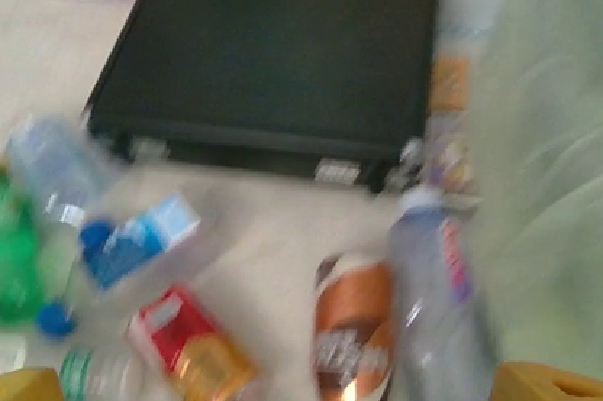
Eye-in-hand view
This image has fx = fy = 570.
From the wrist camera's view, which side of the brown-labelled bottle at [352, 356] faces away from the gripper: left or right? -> right
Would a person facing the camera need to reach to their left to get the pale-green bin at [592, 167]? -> yes
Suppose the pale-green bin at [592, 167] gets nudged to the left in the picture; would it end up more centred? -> yes
